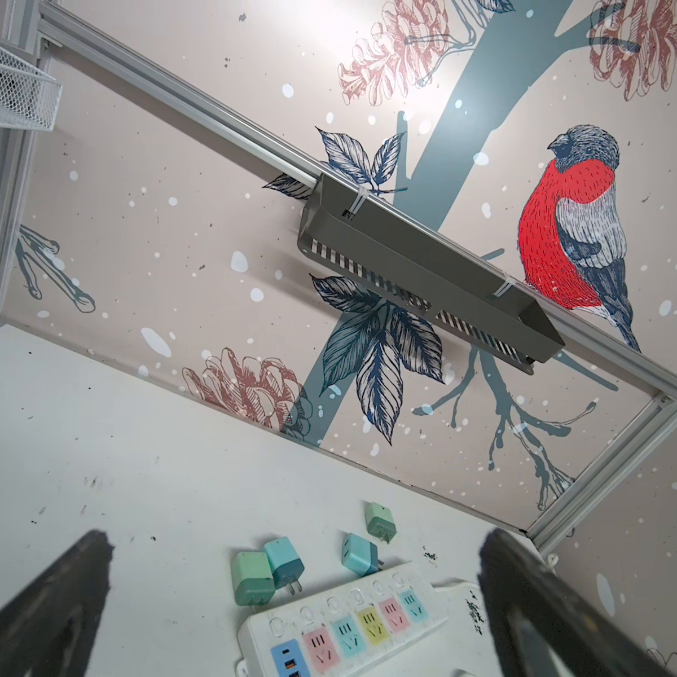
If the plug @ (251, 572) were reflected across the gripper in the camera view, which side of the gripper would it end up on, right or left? right
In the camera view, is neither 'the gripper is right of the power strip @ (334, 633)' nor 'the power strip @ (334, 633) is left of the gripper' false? no
